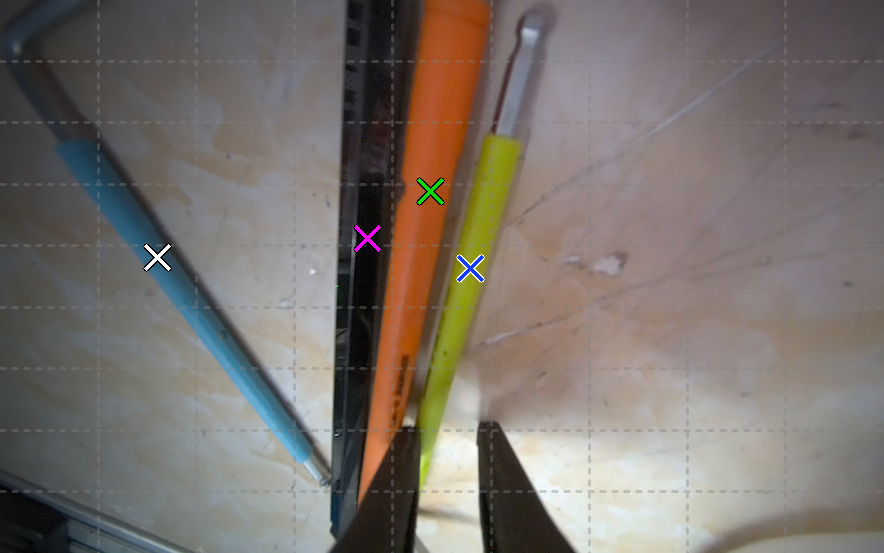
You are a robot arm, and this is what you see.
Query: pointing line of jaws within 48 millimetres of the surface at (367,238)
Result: Nope
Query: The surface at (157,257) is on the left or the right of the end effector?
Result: left
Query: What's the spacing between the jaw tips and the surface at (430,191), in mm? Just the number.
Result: 74
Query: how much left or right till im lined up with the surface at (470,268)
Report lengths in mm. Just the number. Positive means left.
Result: -6
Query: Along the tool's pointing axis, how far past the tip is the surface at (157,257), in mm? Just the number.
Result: 14
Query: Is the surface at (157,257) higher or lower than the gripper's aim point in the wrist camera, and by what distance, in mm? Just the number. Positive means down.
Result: -54
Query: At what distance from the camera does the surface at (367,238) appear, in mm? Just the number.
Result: 70
